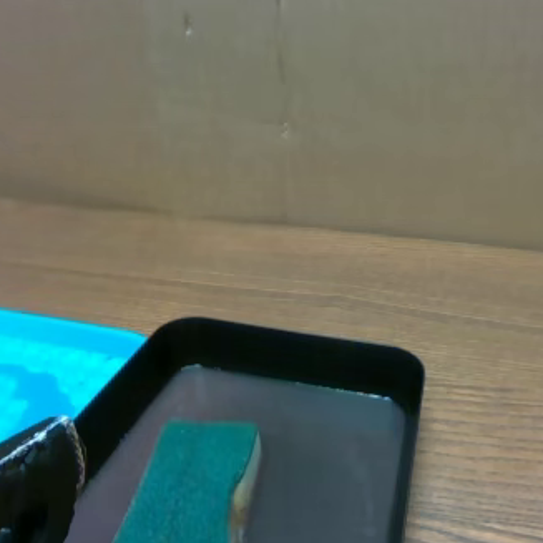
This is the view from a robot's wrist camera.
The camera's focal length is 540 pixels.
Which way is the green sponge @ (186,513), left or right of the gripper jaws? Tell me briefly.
Left, no doubt.
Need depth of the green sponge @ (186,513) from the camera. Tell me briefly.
Roughly 25.4 centimeters.
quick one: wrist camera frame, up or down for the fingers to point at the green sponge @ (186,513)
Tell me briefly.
Go down.
